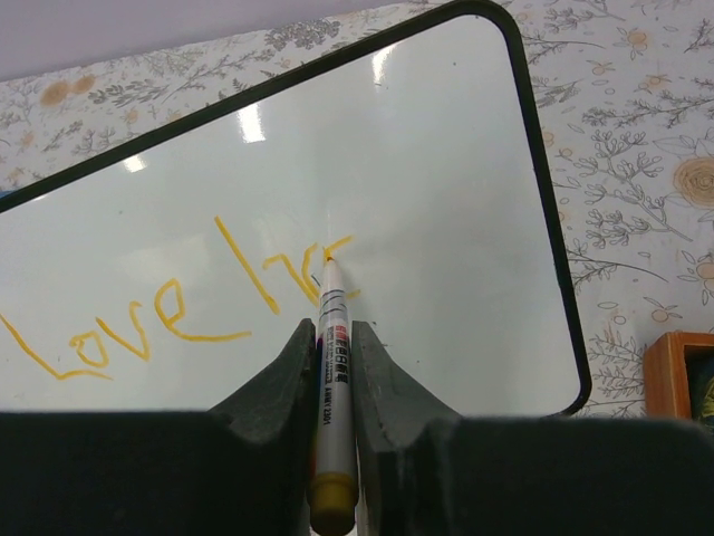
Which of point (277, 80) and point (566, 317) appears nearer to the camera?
point (277, 80)

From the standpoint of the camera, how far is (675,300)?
29.8 centimetres

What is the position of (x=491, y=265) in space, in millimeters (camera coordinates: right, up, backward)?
(63, 1, -229)

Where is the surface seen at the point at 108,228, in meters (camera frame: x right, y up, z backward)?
(-0.107, 0.017, -0.204)

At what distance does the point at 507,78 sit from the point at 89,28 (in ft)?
1.735

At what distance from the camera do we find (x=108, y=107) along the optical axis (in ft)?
1.689

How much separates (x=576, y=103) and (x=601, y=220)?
104 mm

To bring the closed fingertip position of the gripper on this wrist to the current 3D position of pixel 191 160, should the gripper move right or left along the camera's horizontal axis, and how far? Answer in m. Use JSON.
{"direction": "left", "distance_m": 0.061}

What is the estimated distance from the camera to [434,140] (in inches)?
7.83

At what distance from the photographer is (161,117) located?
1.595 ft

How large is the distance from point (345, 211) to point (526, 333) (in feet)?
0.374

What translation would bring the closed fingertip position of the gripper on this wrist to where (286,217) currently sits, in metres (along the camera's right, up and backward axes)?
(-0.024, 0.042, -0.060)

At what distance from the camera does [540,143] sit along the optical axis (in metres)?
0.198

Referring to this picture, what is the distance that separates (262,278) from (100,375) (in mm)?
99

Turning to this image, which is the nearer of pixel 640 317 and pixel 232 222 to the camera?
pixel 232 222

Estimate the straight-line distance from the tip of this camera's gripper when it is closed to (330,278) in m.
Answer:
0.052

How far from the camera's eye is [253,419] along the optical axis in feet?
0.250

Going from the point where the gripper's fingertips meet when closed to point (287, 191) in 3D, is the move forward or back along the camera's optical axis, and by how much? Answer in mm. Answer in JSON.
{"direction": "forward", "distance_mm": 55}

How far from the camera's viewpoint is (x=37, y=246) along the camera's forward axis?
0.205 metres

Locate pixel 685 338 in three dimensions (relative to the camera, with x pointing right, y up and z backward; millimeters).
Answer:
(164, -35, -244)

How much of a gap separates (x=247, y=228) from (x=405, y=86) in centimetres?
8.8

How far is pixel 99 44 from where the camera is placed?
0.545m

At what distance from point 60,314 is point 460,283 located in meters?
0.189

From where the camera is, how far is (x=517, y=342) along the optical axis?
0.250 m

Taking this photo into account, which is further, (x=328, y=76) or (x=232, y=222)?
(x=232, y=222)

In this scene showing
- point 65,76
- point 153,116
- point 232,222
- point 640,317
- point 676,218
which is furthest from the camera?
point 65,76

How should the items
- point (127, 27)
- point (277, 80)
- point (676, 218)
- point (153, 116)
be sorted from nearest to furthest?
1. point (277, 80)
2. point (676, 218)
3. point (153, 116)
4. point (127, 27)
